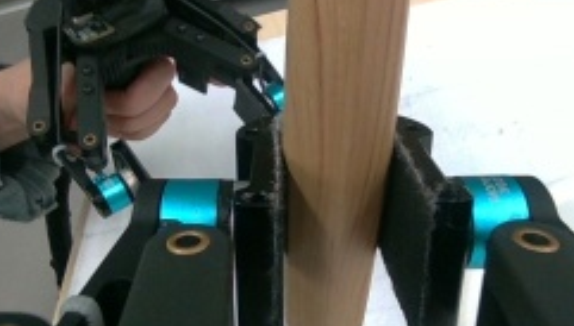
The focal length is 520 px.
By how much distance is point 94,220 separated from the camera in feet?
1.212

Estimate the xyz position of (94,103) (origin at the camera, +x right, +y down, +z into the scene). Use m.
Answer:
(-0.085, -0.026, 0.224)

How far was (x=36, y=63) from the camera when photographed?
0.228 metres

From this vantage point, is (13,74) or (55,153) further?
(13,74)

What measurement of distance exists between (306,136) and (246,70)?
16.5cm

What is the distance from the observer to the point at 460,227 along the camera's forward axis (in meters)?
0.077

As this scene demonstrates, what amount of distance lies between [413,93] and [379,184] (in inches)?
12.54

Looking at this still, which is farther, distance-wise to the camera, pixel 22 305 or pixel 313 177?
pixel 22 305

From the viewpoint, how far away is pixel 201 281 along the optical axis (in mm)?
62

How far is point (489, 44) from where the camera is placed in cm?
42.3

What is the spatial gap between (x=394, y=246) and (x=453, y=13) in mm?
427

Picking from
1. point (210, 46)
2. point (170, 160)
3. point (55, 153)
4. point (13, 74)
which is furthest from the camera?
point (170, 160)

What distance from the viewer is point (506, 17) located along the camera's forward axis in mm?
444

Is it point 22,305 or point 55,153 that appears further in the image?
point 22,305

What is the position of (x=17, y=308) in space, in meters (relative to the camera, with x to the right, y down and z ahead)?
(-0.617, 0.332, 1.180)

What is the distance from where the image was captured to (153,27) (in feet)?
0.818

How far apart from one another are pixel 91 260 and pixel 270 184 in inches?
11.66

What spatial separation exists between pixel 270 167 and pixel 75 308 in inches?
1.38

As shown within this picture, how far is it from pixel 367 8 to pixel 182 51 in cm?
19.0

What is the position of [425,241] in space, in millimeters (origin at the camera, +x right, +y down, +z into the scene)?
(21, 12, 79)

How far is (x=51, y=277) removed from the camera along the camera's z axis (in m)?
1.224

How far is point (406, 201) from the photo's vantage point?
8.7 centimetres

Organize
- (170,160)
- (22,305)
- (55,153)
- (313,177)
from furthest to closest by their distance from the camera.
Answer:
(22,305), (170,160), (55,153), (313,177)
